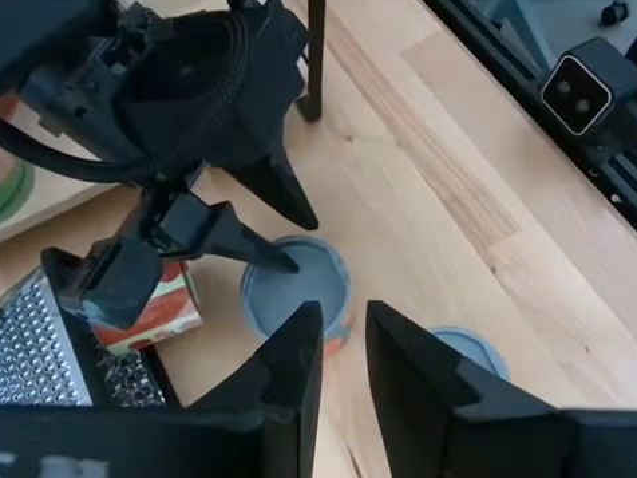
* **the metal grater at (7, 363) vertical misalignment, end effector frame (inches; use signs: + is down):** 3.7
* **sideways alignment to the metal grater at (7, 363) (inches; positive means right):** -7.0
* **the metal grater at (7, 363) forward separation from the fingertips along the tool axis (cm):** 10.9
